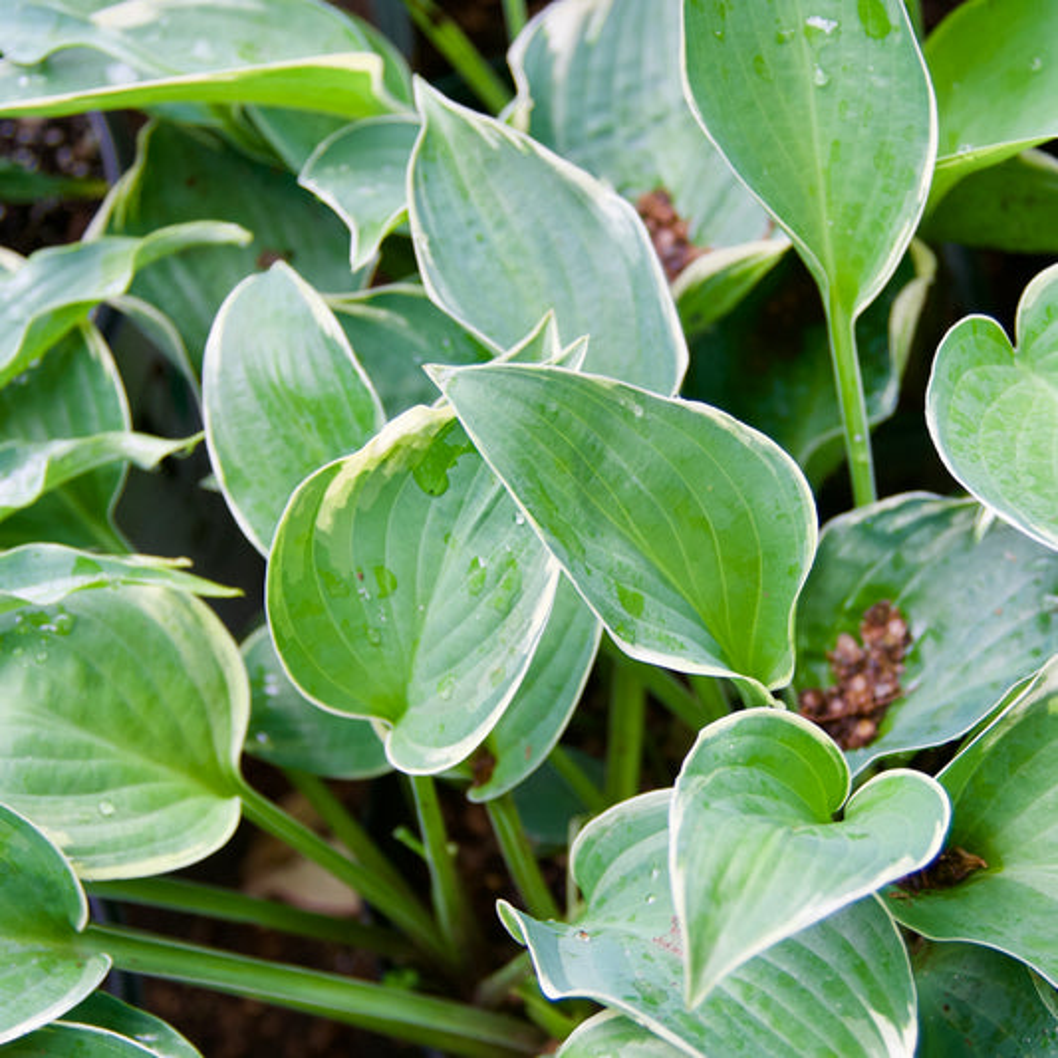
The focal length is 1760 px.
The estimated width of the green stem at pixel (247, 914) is 6 mm.
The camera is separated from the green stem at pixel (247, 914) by 470 mm.
